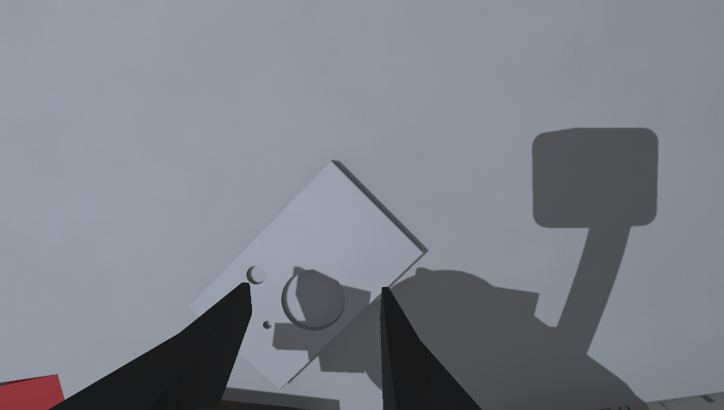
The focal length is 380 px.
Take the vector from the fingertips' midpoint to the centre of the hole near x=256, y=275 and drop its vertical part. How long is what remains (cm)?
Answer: roughly 3.3 cm
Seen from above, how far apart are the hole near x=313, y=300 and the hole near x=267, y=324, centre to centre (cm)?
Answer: roughly 2.6 cm
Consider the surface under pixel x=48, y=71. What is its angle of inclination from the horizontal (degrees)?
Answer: roughly 0°
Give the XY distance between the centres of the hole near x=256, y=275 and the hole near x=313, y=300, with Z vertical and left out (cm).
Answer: roughly 3.0 cm
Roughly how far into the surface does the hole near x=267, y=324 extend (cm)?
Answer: roughly 0.4 cm
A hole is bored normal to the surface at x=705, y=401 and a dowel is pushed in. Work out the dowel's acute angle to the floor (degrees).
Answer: roughly 0°
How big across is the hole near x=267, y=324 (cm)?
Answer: roughly 0.4 cm
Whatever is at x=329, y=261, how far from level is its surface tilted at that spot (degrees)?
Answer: roughly 0°
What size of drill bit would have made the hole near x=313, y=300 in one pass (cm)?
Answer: roughly 3.1 cm
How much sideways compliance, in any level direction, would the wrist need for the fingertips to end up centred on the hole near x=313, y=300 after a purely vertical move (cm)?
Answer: roughly 1.4 cm
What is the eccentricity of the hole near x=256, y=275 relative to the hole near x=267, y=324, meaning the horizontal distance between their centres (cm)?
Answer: roughly 2.6 cm
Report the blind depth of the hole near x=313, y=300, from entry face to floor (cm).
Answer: roughly 0.4 cm
